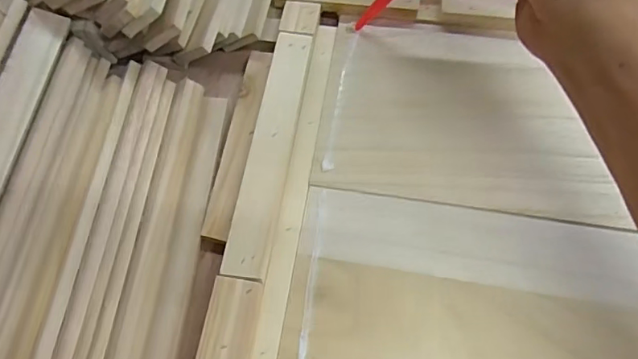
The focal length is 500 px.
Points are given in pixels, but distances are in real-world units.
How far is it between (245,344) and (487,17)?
291mm

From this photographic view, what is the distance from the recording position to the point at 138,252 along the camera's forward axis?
291 millimetres

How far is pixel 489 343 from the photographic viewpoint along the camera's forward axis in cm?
28.8

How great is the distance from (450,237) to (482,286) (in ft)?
0.118

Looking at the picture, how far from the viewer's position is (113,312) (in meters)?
0.274

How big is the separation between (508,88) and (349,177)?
131mm

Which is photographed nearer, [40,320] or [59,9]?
[40,320]

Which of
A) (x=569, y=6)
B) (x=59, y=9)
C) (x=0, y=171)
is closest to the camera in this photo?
(x=569, y=6)

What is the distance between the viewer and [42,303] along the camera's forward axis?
0.886 ft

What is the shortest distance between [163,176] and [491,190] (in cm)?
21.6

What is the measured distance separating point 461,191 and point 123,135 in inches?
8.95

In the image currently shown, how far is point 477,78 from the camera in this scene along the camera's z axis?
37.4cm

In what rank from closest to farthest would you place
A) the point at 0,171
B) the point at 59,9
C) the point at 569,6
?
the point at 569,6 < the point at 0,171 < the point at 59,9

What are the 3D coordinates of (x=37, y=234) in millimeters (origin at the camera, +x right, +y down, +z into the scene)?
(-169, 33, 285)

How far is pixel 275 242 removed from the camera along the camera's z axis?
31.5 centimetres

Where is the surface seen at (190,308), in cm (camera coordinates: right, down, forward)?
(-8.0, 8.0, 29.9)

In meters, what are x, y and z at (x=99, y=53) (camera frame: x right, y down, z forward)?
(-0.163, -0.093, 0.360)

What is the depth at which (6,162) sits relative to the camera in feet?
0.947

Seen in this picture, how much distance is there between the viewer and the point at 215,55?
395 millimetres

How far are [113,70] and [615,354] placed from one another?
14.60 inches

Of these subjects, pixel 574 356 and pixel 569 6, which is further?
pixel 574 356

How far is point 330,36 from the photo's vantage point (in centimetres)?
39.7

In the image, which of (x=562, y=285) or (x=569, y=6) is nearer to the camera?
(x=569, y=6)
